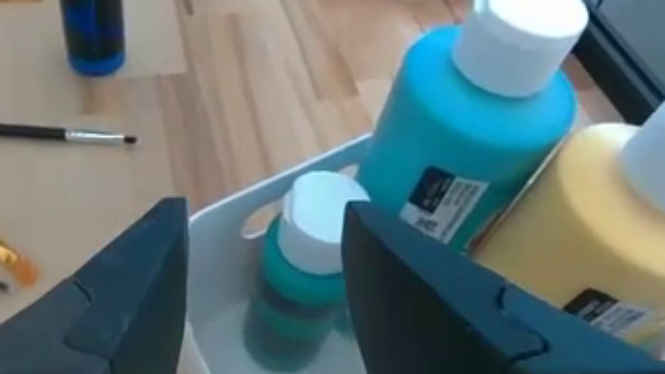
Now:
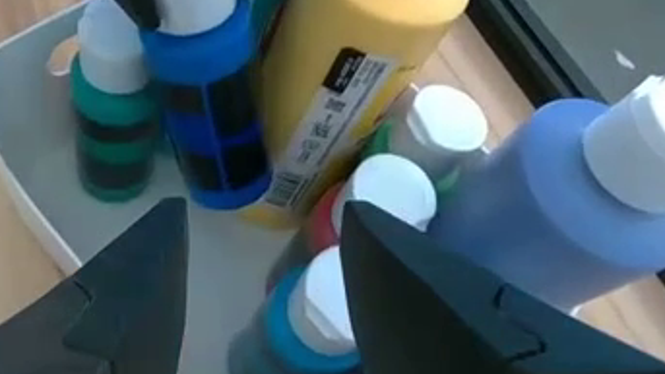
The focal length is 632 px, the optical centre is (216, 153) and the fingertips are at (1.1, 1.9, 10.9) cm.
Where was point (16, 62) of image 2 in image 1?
[216, 223]
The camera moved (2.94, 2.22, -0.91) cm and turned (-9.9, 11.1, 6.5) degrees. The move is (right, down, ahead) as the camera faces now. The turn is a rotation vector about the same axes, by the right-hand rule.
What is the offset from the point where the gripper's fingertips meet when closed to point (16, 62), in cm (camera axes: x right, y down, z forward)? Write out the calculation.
Match in image 1: (216, 223)
Lens distortion: small
Without the rotation = (216, 223) rotated by (9.9, -11.1, -6.5) degrees = (94, 120)
Disparity in x = 94 - 16 = 78 px
Pixels from centre = 94 - 216 = -122 px
Depth = (focal length * move right - pixels from centre * move ahead) / disparity = (632 * 2.94 - (-122) * (-0.91)) / 78 = (1858.08 - 111.02) / 78 = 1747.06 / 78 = 22.4 cm
Right of the camera = (x - centre x) * depth / focal length = (16 - 216) * 22.4 / 632 = -7.1 cm
Down from the camera = (y - centre y) * depth / focal length = (62 - 153) * 22.4 / 632 = -3.2 cm
From the fingertips = (right, down, depth) - fingertips = (-7.1, -3.2, 22.4) - (1.1, 1.9, 10.9) = (-8.2, -5.1, 11.5) cm
Between the fingers? no
